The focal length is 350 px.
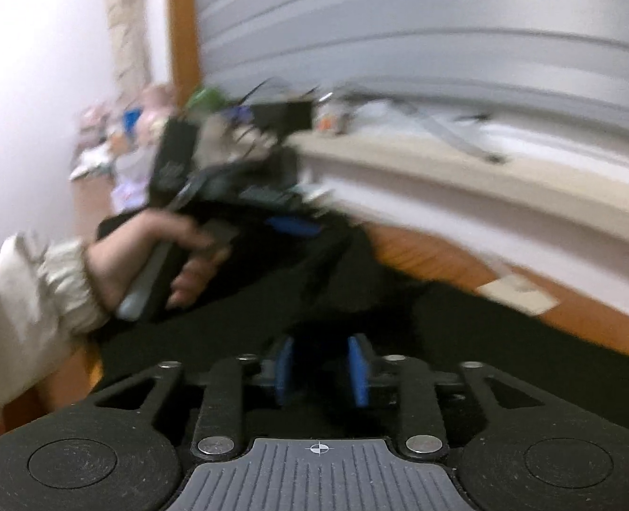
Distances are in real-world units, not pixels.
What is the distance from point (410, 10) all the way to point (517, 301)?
0.431 meters

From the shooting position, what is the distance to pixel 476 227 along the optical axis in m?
0.391

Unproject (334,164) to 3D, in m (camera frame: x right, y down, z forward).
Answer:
(0.033, -0.150, 0.575)

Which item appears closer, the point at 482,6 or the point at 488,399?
the point at 488,399

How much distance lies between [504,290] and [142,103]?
0.967 meters

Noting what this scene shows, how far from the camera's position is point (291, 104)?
575 mm

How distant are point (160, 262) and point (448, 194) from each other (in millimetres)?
333

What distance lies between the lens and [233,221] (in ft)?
1.013

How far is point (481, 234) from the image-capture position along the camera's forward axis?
38.8cm

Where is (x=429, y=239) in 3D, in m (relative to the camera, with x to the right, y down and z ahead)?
(0.150, -0.021, 0.448)

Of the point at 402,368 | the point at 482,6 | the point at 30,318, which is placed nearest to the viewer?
the point at 402,368

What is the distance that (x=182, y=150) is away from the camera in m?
0.291

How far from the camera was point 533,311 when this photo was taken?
0.976ft

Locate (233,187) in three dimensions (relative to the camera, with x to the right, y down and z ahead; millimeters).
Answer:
(-66, -55, 282)

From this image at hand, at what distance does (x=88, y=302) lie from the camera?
0.895ft

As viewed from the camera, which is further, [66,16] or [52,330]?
[66,16]

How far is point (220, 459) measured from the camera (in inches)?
2.08

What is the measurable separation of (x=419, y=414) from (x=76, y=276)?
1.013ft

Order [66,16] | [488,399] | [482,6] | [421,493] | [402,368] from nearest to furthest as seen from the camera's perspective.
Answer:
[421,493], [488,399], [402,368], [482,6], [66,16]

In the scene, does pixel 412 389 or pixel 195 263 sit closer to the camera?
pixel 412 389

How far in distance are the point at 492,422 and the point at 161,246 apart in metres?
0.293

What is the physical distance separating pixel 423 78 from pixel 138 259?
1.462ft

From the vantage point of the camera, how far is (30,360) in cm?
23.3
